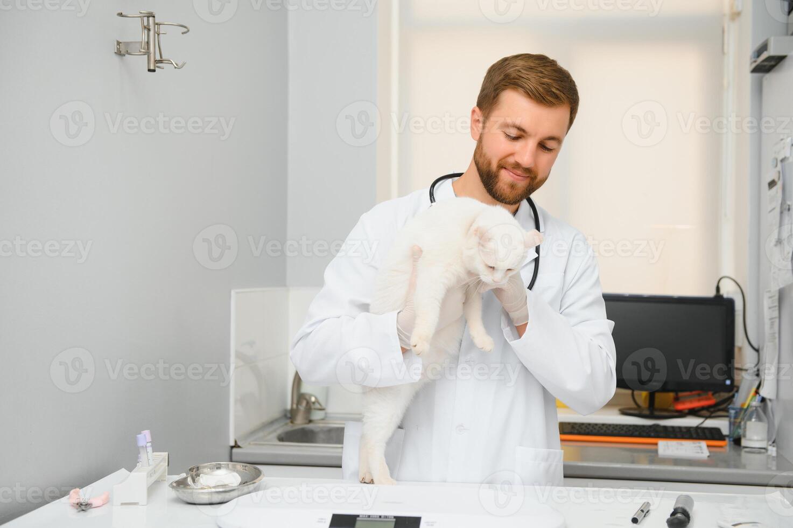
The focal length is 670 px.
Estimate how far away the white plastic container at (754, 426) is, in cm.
245.3
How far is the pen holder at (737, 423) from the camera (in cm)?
259.2
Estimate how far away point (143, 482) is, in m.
1.32
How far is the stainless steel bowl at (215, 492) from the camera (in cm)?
139.3
